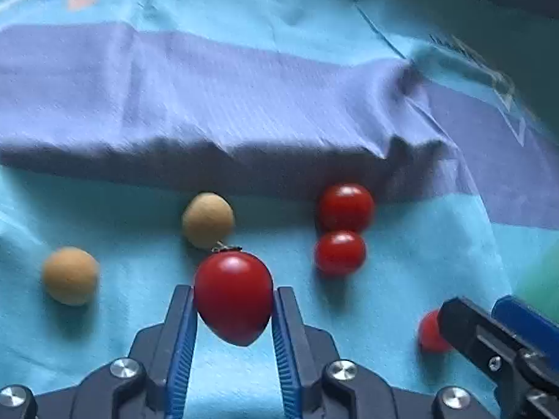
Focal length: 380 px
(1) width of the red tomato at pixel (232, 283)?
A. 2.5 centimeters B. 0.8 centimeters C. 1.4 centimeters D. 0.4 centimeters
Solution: A
